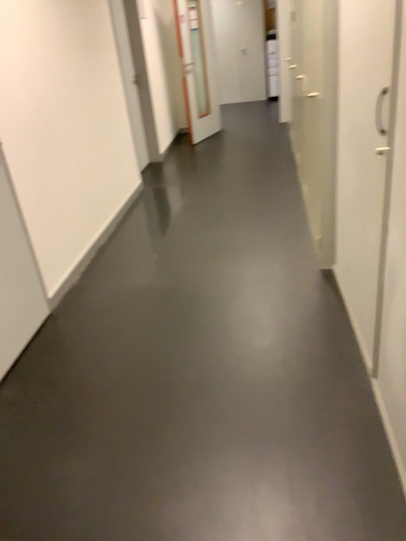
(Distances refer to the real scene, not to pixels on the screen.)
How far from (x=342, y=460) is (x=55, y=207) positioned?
227 cm

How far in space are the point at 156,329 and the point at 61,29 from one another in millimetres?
2241

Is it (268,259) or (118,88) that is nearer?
(268,259)

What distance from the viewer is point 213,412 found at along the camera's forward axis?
1.85 metres

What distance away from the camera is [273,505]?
1.46 metres

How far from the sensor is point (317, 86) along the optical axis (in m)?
2.25

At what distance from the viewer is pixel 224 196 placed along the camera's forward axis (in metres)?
4.26

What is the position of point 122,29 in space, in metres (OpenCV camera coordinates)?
(-0.81, -2.40, 4.62)

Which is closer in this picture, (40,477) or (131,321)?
(40,477)

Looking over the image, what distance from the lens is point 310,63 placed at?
91.5 inches

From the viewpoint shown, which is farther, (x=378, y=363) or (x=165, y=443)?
(x=165, y=443)

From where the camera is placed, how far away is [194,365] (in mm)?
2127

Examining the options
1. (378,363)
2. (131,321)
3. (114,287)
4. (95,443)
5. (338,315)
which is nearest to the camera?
(378,363)

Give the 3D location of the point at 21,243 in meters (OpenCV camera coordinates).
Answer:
(-1.02, -0.12, 2.55)

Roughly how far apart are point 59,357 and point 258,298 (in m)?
1.12

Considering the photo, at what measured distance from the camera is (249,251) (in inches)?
124

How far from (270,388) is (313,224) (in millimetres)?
1288

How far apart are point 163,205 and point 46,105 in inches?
59.5

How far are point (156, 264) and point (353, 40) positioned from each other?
1896 millimetres

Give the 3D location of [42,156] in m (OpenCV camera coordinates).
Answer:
(-0.99, -0.67, 2.81)

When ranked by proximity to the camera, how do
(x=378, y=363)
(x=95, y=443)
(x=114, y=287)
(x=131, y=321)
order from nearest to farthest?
(x=378, y=363), (x=95, y=443), (x=131, y=321), (x=114, y=287)

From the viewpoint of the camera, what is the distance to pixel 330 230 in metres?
2.39

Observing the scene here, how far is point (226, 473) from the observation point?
5.20ft
